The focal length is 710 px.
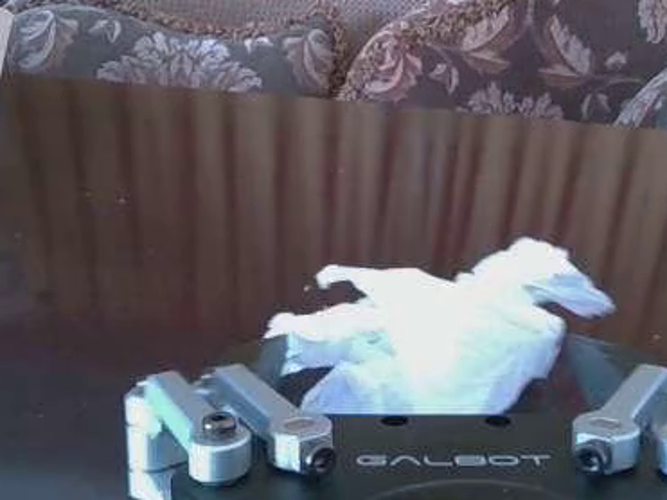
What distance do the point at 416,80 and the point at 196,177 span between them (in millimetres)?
1024

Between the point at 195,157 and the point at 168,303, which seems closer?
the point at 168,303

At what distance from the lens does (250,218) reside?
325 mm

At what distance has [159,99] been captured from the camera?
0.45 metres

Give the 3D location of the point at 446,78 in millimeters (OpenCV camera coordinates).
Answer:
(216, -327, 1305)

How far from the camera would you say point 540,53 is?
1277 millimetres

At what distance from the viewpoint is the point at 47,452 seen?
0.674ft

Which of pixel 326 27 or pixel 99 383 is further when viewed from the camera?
pixel 326 27

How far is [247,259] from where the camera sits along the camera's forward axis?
29.4 cm

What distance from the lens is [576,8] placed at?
4.074 ft

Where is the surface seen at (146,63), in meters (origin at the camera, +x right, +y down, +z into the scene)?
(-0.367, -0.370, 1.397)

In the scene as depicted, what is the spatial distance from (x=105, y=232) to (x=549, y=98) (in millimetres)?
1139

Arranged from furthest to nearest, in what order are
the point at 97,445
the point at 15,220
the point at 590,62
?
the point at 590,62 → the point at 15,220 → the point at 97,445

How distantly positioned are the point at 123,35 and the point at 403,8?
0.58 metres

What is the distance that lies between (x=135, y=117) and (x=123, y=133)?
0.03 metres

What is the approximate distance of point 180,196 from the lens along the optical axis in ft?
1.11

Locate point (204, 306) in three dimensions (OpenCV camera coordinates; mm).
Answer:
(-47, 20, 265)

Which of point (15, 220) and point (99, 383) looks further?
point (15, 220)

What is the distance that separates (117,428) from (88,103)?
28.3cm

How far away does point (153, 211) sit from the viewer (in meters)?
0.32

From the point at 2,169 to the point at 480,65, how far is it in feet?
3.56

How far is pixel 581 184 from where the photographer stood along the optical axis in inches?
14.36

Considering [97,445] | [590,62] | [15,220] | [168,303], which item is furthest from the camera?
[590,62]
